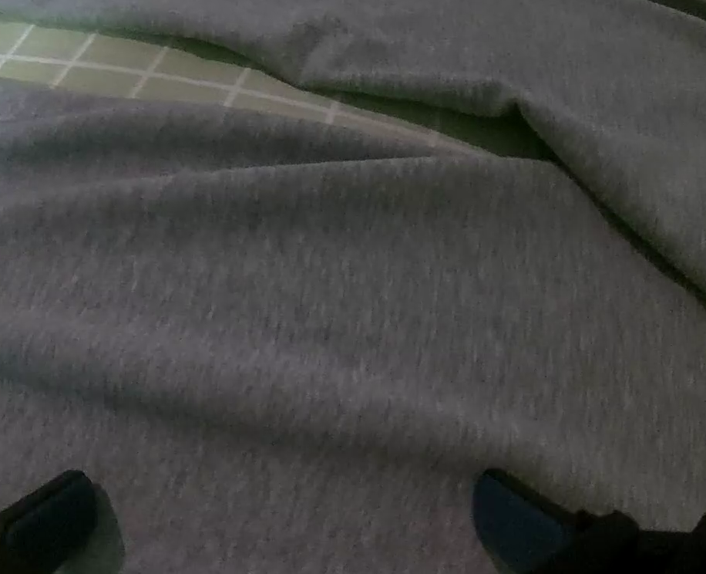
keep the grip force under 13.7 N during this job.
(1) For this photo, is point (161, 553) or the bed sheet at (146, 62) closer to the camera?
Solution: point (161, 553)
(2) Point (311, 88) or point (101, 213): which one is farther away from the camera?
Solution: point (311, 88)
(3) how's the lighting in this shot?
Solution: pretty dim
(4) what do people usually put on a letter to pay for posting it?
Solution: a postage stamp
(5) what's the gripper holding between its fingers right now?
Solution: nothing, it's empty
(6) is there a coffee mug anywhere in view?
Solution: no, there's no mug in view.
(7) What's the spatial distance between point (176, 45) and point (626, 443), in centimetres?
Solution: 21 cm
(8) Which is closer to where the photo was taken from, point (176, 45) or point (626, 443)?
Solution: point (626, 443)
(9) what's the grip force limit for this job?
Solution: the grip force has to stay under 13.7 N.
